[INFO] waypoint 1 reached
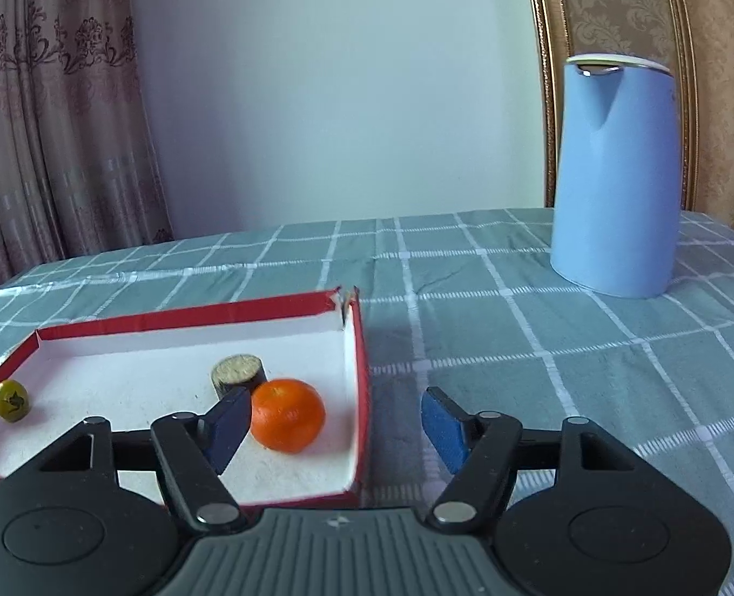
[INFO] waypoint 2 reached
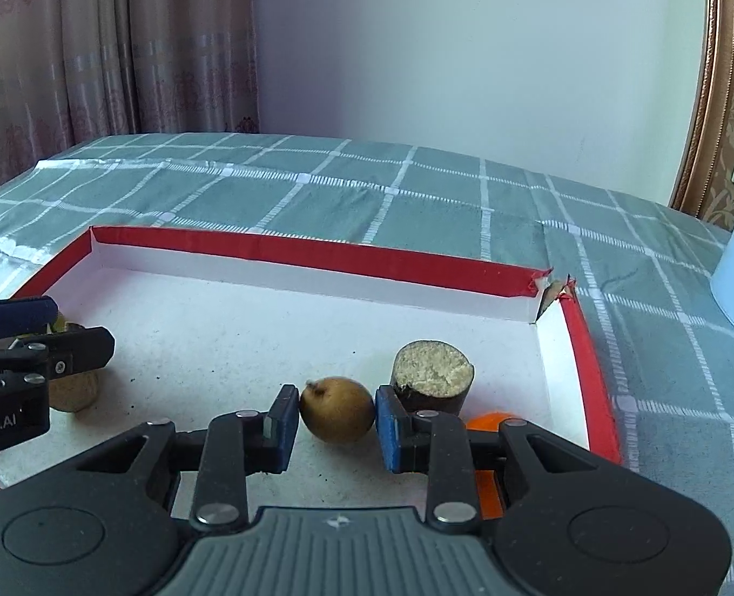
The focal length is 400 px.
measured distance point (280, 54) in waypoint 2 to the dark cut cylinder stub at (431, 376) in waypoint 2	47.4 in
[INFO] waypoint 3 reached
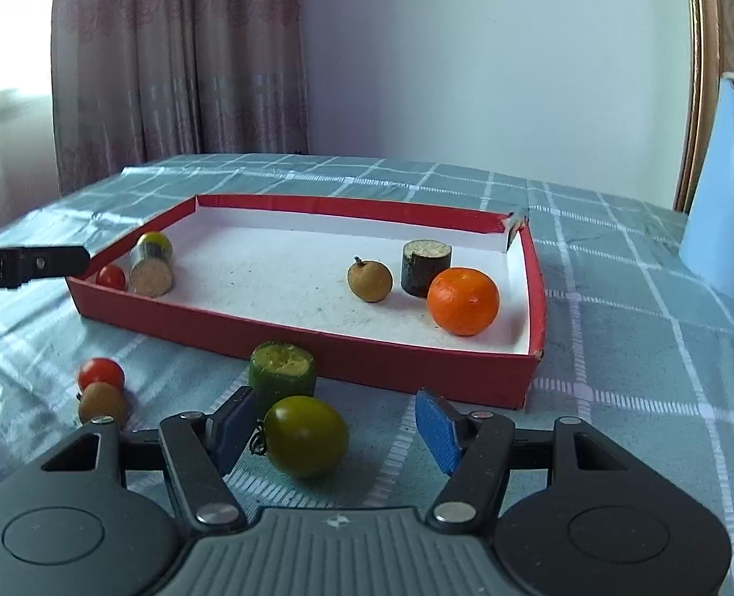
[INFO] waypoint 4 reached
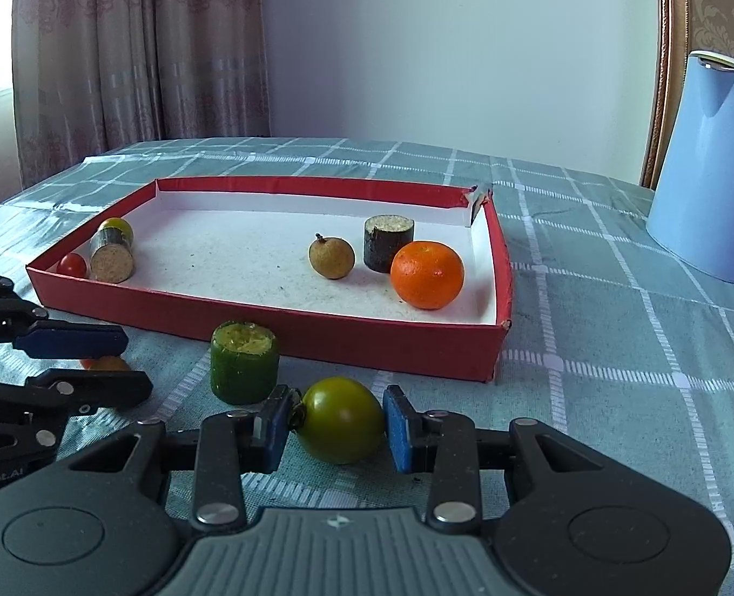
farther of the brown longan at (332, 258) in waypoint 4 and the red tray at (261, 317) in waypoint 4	the brown longan
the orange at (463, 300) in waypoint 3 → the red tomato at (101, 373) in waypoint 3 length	8.0 in
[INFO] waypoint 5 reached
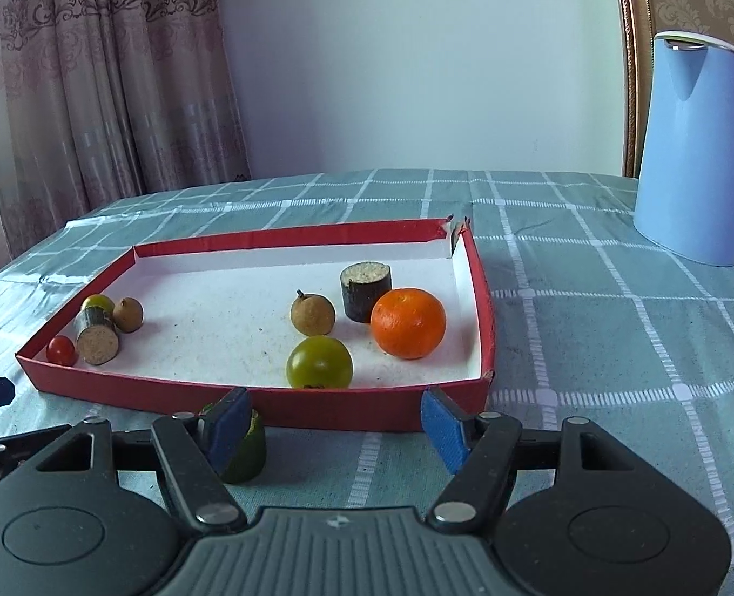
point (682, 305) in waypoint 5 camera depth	9.7 in
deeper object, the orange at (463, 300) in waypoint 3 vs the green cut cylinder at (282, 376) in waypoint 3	the orange
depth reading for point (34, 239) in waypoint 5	29.1 in
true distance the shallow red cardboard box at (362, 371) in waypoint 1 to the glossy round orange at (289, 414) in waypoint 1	1.9 in
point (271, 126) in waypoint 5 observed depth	49.1 in
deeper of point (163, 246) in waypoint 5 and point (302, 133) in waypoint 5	point (302, 133) in waypoint 5
